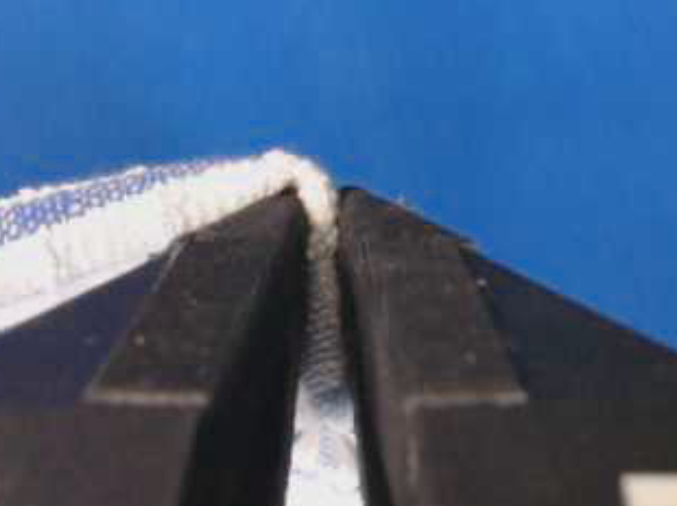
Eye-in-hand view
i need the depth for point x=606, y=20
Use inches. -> 10.9 inches
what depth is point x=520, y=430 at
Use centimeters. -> 8.1 centimeters
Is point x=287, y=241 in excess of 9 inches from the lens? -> nope
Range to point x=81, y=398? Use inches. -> 3.4 inches
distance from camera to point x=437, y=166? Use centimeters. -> 26.7 centimeters
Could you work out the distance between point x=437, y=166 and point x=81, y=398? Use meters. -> 0.186 meters
